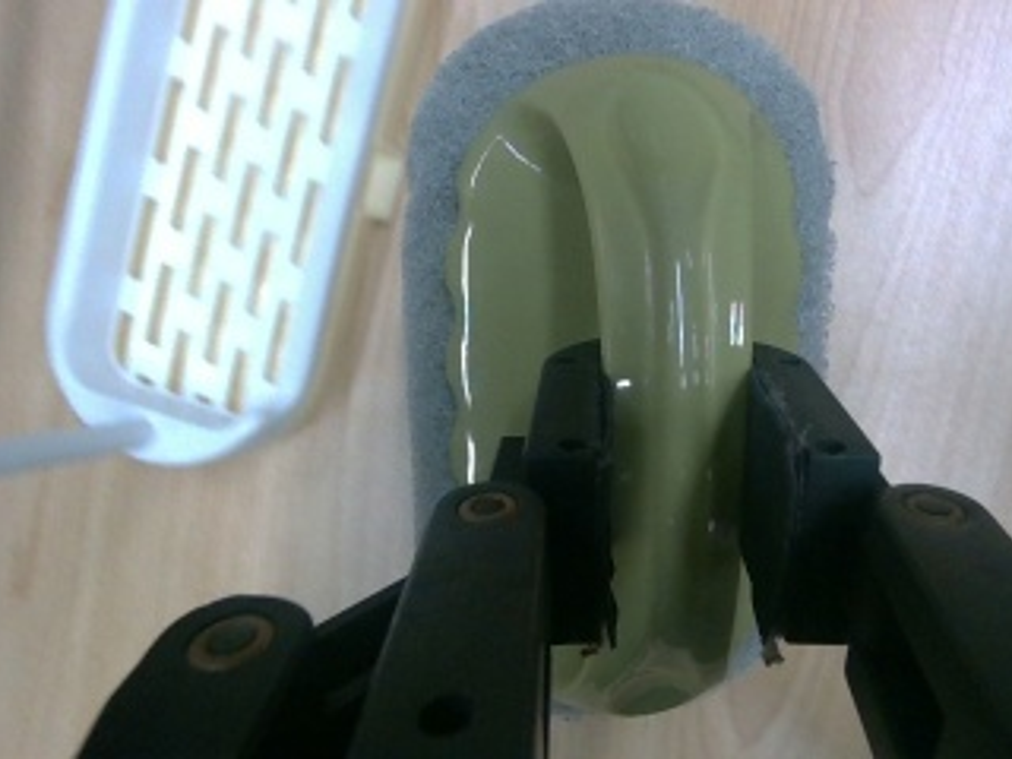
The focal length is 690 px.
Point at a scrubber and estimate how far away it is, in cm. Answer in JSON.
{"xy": [618, 213], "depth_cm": 9.7}
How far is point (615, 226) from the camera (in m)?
0.097
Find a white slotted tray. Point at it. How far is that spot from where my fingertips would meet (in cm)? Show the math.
Where the fingertips would meet: pixel (666, 425), depth ≈ 11.4 cm
White slotted tray: pixel (222, 159), depth ≈ 17.6 cm
Ahead = object depth - fingertip depth = 17.6 - 11.4 = 6.2 cm
Right of the fingertips ≈ -10.9 cm
Down from the fingertips ≈ -6.4 cm
Straight-line distance = √(ahead² + right² + down²) = √(6.2² + (-10.9)² + (-6.4)²) = 14.1 cm
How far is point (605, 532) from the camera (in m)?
0.081
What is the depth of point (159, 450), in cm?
17.0
